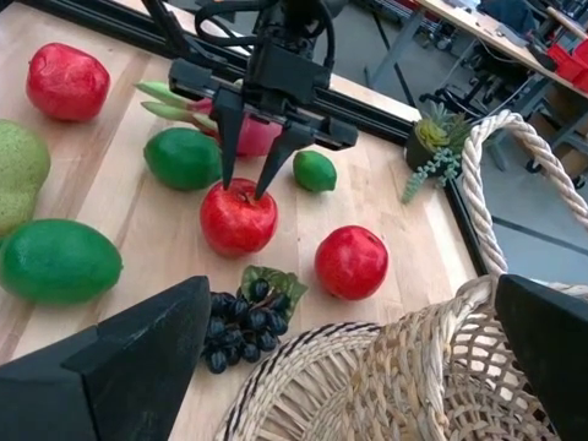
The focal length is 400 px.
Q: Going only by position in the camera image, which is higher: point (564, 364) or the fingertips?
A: The fingertips.
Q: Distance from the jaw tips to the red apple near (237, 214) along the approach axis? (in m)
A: 0.261 m.
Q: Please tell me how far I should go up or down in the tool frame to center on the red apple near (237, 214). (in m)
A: 0.070 m down.
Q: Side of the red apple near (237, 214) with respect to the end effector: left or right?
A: Left.
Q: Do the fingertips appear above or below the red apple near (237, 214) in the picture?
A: Below.
